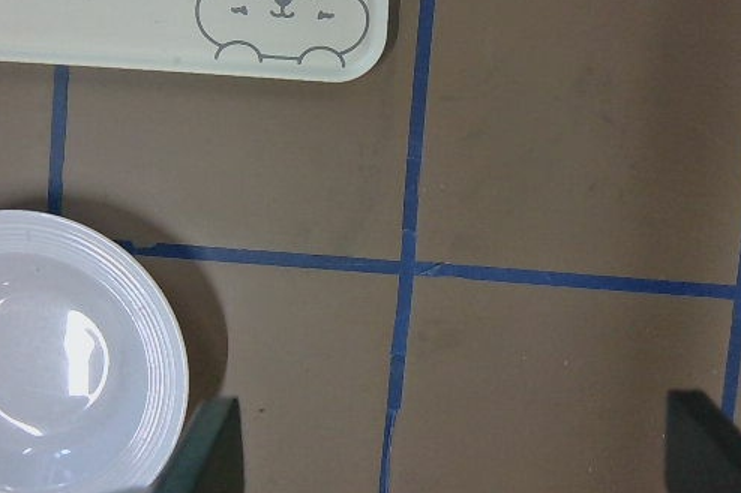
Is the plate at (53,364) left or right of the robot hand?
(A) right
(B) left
B

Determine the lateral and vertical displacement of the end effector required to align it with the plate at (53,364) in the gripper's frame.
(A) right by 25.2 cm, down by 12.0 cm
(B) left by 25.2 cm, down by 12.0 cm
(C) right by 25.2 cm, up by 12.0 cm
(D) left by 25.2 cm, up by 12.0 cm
B

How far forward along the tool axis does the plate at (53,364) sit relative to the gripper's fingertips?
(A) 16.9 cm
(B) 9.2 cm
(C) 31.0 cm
C

